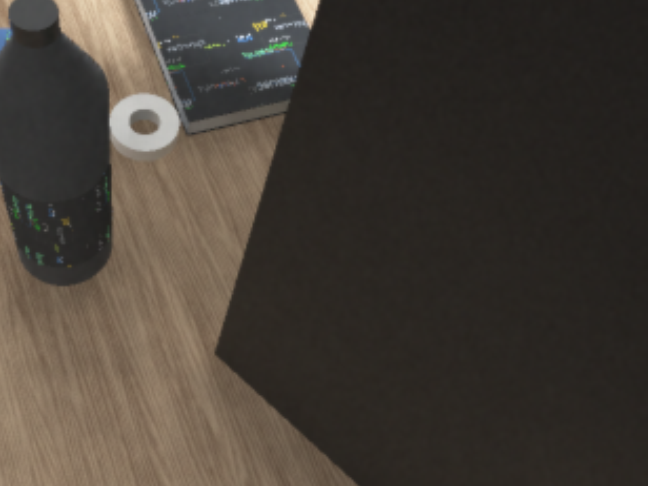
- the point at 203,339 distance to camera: 71.6 cm
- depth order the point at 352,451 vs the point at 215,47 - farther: the point at 215,47
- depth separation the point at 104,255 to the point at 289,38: 15.7 cm
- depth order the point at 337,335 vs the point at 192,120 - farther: the point at 192,120
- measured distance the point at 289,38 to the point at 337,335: 44.2 cm
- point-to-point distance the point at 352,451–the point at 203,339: 16.5 cm
